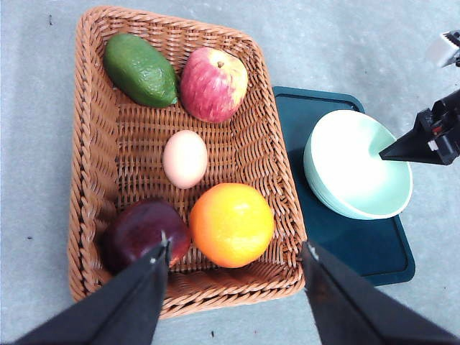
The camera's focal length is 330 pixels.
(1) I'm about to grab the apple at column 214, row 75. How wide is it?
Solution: 6.7 cm
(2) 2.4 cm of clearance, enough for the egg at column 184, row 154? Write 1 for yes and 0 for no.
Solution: 0
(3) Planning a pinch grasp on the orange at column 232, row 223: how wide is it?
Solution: 7.4 cm
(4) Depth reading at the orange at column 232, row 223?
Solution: 27.8 cm
